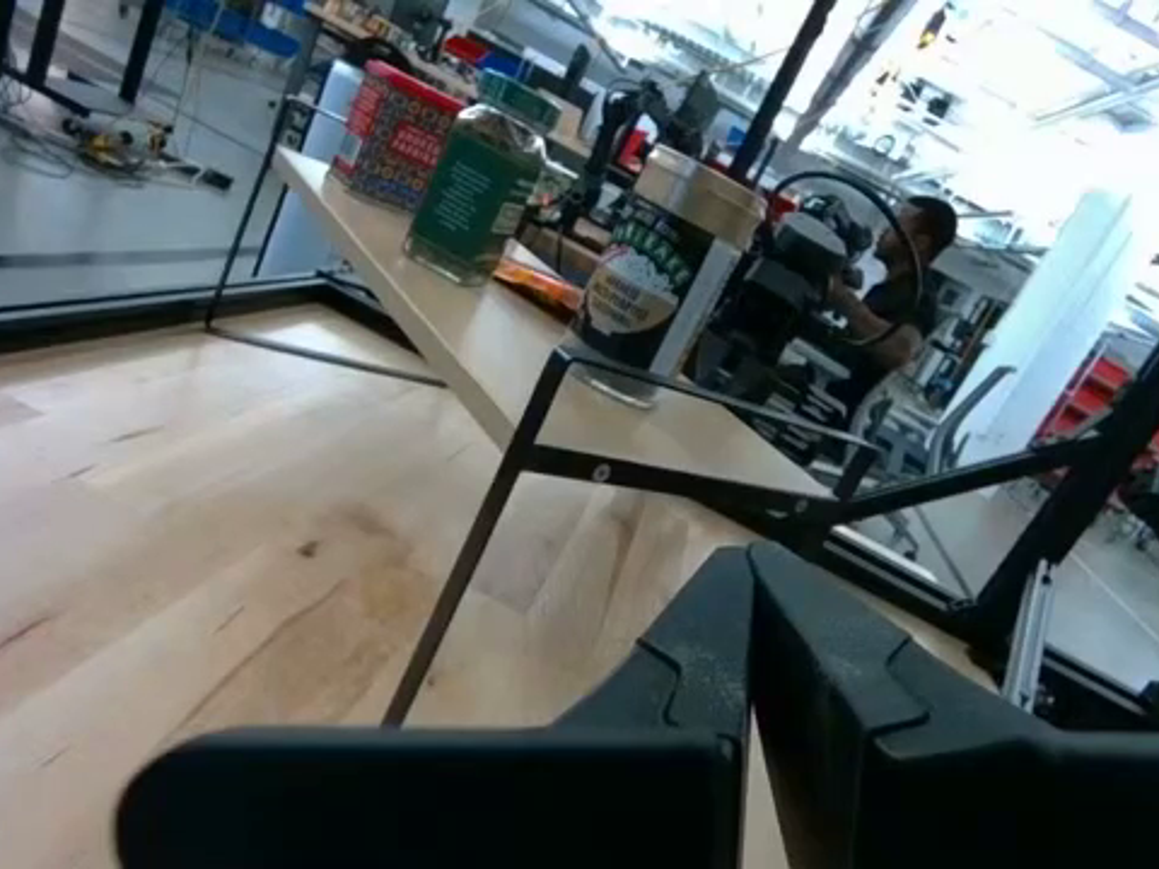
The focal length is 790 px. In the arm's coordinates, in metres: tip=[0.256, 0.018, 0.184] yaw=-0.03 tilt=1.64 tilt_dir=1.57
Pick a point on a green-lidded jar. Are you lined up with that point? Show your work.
Green-lidded jar: pixel (493, 148)
Where the gripper would land, going straight down: below the image
Gap right in the image ≈ -0.132 m
Gap up in the image ≈ 0.331 m
Image right, in the arm's axes = (cos(yaw), sin(yaw)) = (cos(-0.03), sin(-0.03)) = (1.000, -0.030)
Image up, in the arm's axes = (-sin(yaw), cos(yaw)) = (0.030, 1.000)
Move = gap right × image right + gap up × image up = -0.132 × (1.000, -0.030) + 0.331 × (0.030, 1.000) = (-0.122, 0.335) m
Goal = tip + move = (0.256, 0.018) + (-0.122, 0.335) = (0.134, 0.353) m
Distance to move = √((-0.122)² + 0.335²) = 0.357 m
Lined up (within 0.02 m)? 0.357 ≥ 0.02, so no
